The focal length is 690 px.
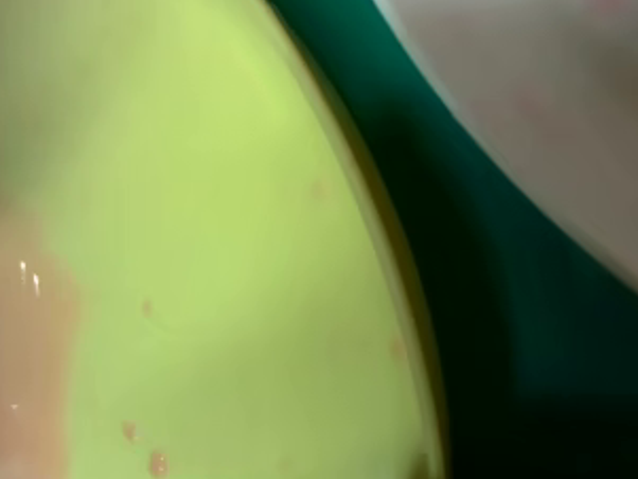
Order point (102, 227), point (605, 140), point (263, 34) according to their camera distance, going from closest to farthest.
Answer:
point (605, 140) → point (263, 34) → point (102, 227)

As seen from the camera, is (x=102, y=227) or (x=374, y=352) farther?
(x=102, y=227)

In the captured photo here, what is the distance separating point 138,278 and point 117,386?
2.0 centimetres

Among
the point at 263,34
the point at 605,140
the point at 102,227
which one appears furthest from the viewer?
the point at 102,227

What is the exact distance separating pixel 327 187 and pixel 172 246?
29 mm

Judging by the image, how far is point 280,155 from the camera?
99 millimetres

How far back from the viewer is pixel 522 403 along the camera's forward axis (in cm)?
8.9

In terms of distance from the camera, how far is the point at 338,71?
95 millimetres

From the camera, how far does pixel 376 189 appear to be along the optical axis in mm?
92

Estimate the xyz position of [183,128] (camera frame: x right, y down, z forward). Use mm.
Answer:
(-19, -16, 107)

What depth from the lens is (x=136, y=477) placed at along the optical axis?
12.2 centimetres

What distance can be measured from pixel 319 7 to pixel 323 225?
29mm

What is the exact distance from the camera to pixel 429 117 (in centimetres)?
9.0

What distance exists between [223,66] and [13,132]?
0.045m

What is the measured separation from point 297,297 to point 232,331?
0.013m

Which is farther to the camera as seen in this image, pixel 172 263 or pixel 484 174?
pixel 172 263

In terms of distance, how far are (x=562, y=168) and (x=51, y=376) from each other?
9.8 cm

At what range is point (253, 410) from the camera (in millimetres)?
107

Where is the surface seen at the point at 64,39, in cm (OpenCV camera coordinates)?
(-3.9, -3.1, 11.7)

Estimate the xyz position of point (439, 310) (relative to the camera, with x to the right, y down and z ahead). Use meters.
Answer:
(0.017, 0.010, 0.092)

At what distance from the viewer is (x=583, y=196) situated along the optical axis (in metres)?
0.074

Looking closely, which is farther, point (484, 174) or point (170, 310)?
point (170, 310)

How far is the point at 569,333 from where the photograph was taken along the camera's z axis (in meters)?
0.085
